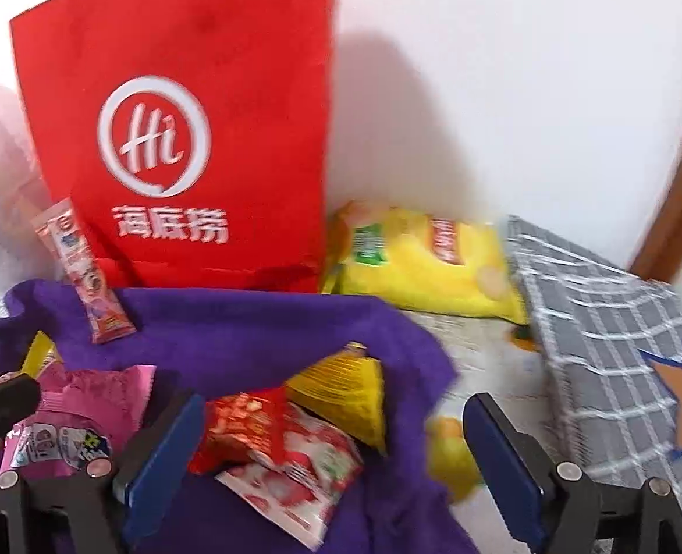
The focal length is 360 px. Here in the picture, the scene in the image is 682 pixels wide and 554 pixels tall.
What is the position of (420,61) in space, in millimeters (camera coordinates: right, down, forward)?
(70, -192, 271)

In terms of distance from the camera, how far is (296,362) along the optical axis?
0.25 m

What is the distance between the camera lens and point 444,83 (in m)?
0.28

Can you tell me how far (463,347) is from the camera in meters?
0.28

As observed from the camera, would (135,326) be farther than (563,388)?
Yes

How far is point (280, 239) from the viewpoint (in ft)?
0.77

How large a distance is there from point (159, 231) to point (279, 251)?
9.1 centimetres

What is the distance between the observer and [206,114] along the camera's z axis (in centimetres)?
17.9

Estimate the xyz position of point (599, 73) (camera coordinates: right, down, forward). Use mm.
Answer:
(266, -216, 253)

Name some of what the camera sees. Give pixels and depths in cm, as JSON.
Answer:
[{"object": "yellow chip bag", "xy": [420, 264], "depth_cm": 29.1}, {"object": "red Hi bag", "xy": [187, 123], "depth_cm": 18.2}, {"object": "white strawberry packet", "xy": [303, 472], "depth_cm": 17.6}, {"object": "red packet", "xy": [240, 421], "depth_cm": 18.5}, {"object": "yellow packet", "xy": [345, 391], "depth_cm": 18.6}, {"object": "grey checked box", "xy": [612, 345], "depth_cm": 26.9}]

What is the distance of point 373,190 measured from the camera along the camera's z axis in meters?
0.35

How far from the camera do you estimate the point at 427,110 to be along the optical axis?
30.1cm

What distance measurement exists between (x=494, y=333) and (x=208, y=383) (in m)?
0.24

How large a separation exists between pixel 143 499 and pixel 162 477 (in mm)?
10

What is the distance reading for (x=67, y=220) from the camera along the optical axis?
8.18 inches

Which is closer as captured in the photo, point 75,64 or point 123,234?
point 75,64

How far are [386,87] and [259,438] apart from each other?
0.962ft
